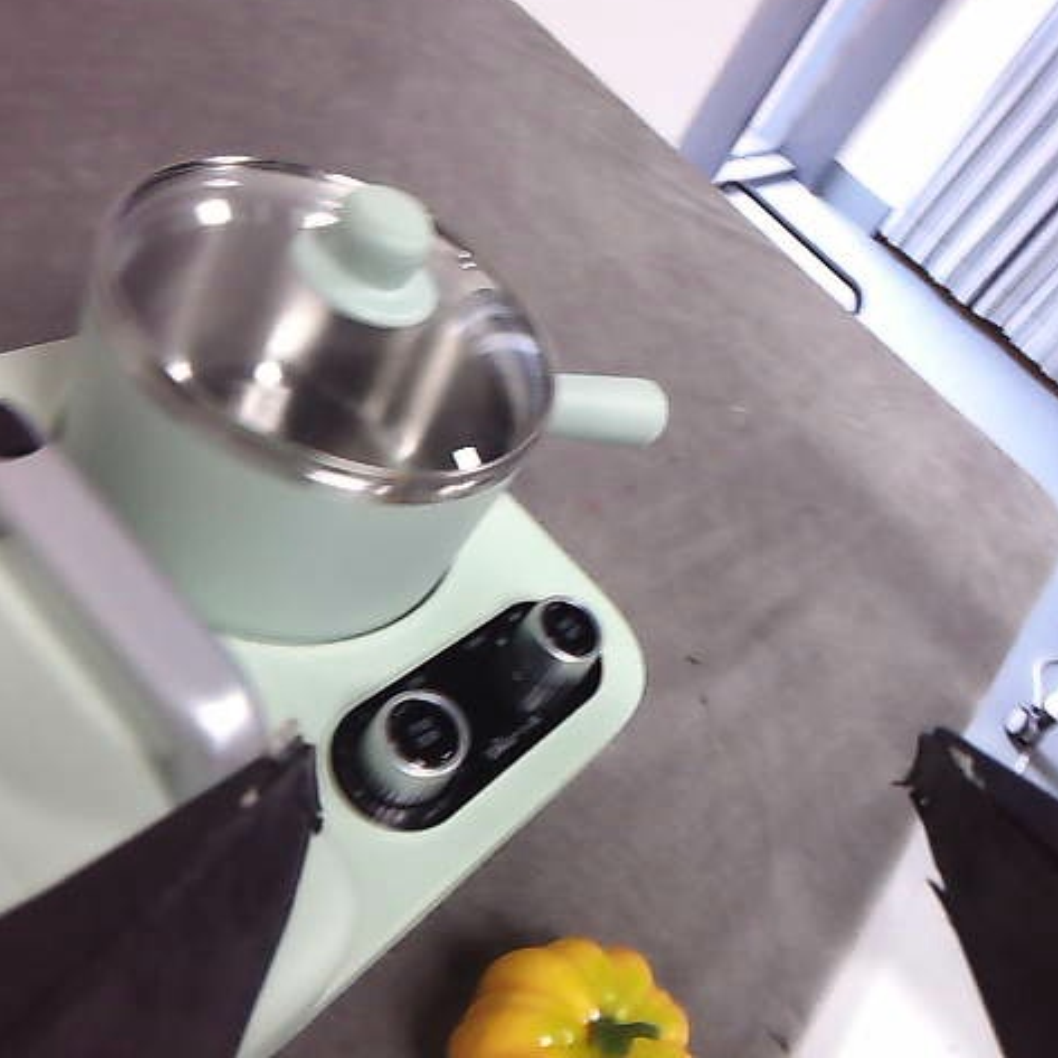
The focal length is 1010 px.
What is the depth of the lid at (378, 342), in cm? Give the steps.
True size ~ 15.7 cm
Edges: (96, 260), (552, 393)
Size in pixels = sqrt((552 - 96)**2 + (393 - 260)**2) = 475 px
Distance from the camera = focal length * true size / size in pixels = 1010 * 15.7 / 475 = 33.4 cm
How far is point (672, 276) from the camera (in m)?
0.824
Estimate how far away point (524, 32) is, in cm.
100.7
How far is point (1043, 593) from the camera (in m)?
0.785
